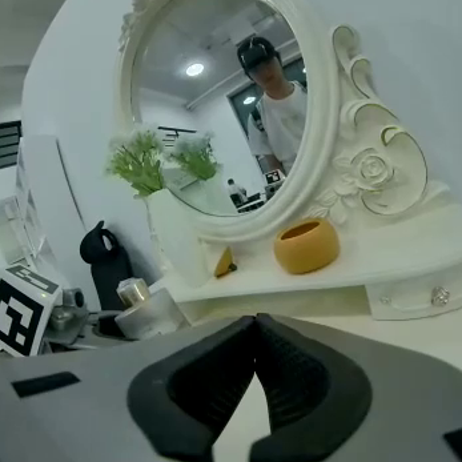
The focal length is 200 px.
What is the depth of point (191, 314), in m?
0.422
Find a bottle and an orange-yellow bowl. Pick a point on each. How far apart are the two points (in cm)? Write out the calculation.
Bottle: at (137, 306), depth ~ 16.9 cm
Orange-yellow bowl: at (308, 245), depth ~ 26.4 cm
Gap in the image plane ~ 19.1 cm
Depth gap = 26.4 - 16.9 = 9.5 cm
Straight-line distance = sqrt(gap in the image plane**2 + depth gap**2) = sqrt(19.1**2 + 9.5**2) = 21.3 cm
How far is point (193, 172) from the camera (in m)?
0.514
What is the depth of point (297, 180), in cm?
32.4
